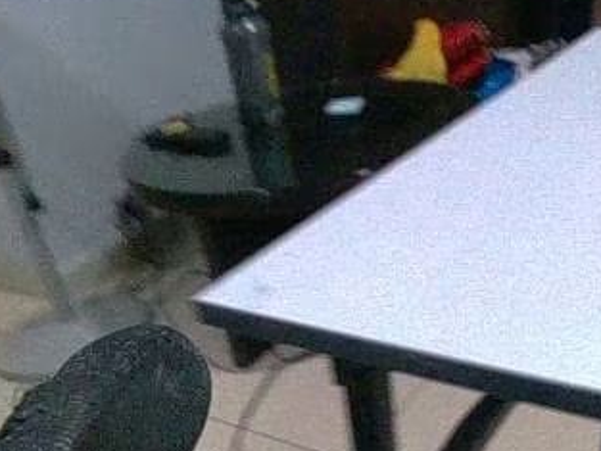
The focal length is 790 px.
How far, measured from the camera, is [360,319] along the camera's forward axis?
41.2 centimetres

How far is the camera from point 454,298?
1.363 feet

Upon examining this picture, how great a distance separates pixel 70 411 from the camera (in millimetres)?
75

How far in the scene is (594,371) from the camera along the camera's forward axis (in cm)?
33.3

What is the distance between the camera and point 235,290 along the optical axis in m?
0.47

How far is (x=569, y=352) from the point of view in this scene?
351 mm

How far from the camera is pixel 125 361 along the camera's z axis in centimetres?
8.4

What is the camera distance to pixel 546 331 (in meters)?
0.37

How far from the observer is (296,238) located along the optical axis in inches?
20.30
